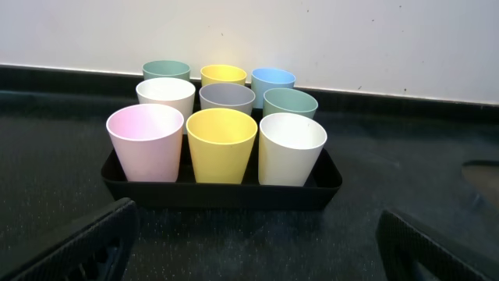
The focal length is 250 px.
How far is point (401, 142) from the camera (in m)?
0.454
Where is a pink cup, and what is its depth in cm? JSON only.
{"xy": [144, 125], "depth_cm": 28.9}
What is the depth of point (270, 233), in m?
0.266
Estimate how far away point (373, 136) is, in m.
0.461
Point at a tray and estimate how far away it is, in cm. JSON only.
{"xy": [184, 193], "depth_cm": 26.6}
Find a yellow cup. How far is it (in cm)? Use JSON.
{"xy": [222, 129], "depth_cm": 29.4}
